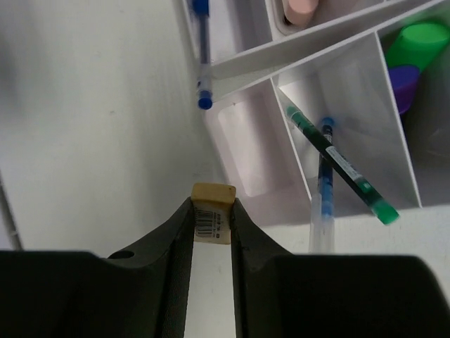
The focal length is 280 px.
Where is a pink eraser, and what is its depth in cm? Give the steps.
Location: (299, 10)
Endpoints: (285, 13), (313, 13)
Apparent size = 313 - 285 = 28 px
Physical size ≈ 2.0 cm
Depth = focal length * physical size / apparent size = 280 * 2.0 / 28 = 20.0 cm
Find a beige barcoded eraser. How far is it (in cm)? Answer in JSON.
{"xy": [213, 198], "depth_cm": 13.8}
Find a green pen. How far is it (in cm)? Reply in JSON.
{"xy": [383, 210], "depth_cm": 14.6}
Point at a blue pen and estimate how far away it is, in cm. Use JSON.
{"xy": [204, 14], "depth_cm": 19.1}
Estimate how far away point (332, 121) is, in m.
0.233
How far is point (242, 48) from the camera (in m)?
0.238
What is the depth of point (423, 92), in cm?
17.5
